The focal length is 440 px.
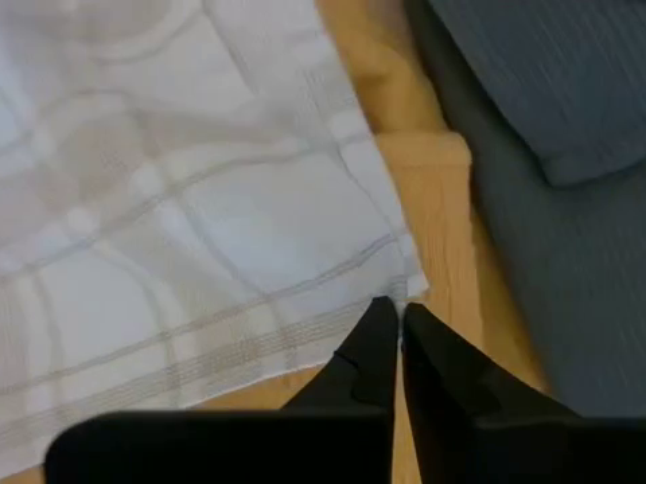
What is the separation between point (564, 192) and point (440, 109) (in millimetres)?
59

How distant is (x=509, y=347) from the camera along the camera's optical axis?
0.186 m

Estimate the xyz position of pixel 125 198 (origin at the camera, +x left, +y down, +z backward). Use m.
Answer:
(0.066, -0.015, -0.153)

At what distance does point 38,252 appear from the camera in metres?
0.158

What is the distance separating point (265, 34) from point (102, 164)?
0.073 metres

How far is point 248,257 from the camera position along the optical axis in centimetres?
14.9

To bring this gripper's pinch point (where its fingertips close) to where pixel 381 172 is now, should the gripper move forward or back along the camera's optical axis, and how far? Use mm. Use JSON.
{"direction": "forward", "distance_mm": 47}

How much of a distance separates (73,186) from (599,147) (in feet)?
0.602

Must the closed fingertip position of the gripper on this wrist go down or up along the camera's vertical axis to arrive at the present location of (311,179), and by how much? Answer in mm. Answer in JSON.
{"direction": "up", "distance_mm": 41}

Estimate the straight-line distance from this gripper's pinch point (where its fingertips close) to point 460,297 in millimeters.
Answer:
69

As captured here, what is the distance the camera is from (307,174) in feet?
0.503

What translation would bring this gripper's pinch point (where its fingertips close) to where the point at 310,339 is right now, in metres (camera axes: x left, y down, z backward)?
(0.023, 0.013, -0.037)

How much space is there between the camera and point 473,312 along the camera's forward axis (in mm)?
169

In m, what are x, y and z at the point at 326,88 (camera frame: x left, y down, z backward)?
(-0.002, -0.056, -0.159)

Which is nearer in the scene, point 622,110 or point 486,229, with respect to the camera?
point 622,110

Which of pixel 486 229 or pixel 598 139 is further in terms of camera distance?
pixel 486 229

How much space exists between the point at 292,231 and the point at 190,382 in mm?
61

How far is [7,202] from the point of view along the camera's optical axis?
158 millimetres

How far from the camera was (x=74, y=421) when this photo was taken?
150 millimetres

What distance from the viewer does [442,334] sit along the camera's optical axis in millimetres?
84

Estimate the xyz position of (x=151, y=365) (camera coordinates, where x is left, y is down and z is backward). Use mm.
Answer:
(58, 42, -152)

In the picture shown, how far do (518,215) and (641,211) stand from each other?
0.142ft

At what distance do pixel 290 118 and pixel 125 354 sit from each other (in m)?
0.100

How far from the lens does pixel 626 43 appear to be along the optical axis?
133mm
